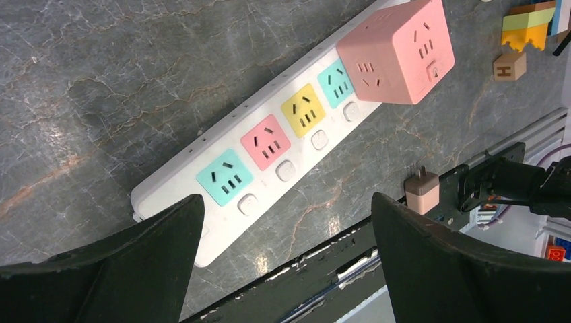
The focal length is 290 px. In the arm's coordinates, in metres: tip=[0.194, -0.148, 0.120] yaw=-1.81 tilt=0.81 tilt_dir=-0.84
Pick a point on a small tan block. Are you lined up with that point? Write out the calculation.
Small tan block: at (510, 65)
Going straight down, the gripper lands at: (231, 165)
Gap right in the picture ≈ 0.426 m
Gap up in the picture ≈ 0.088 m
Picture right, in the arm's axes = (cos(yaw), sin(yaw)) = (cos(-1.81), sin(-1.81)) = (-0.237, -0.972)
Picture up, in the arm's axes = (-sin(yaw), cos(yaw)) = (0.972, -0.237)
Move = gap right × picture right + gap up × picture up = 0.426 × (-0.237, -0.972) + 0.088 × (0.972, -0.237) = (-0.015, -0.435) m
New position = tip + move = (0.194, -0.148) + (-0.015, -0.435) = (0.179, -0.583) m
Length of the move = √((-0.015)² + (-0.435)²) = 0.435 m
Lined up (within 0.02 m)? 0.435 ≥ 0.02, so no
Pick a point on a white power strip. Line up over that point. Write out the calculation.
White power strip: at (213, 171)
Going straight down, the gripper lands at: (231, 165)
Gap right in the picture ≈ -0.014 m
Gap up in the picture ≈ -0.003 m
Picture right, in the arm's axes = (cos(yaw), sin(yaw)) = (cos(-1.81), sin(-1.81)) = (-0.237, -0.972)
Picture up, in the arm's axes = (-sin(yaw), cos(yaw)) = (0.972, -0.237)
Move = gap right × picture right + gap up × picture up = -0.014 × (-0.237, -0.972) + (-0.003) × (0.972, -0.237) = (0.000, 0.014) m
New position = tip + move = (0.194, -0.148) + (0.000, 0.014) = (0.194, -0.134) m
Length of the move = √(0.000² + 0.014²) = 0.014 m
Already lined up (within 0.02 m)? 0.014 < 0.02, so yes
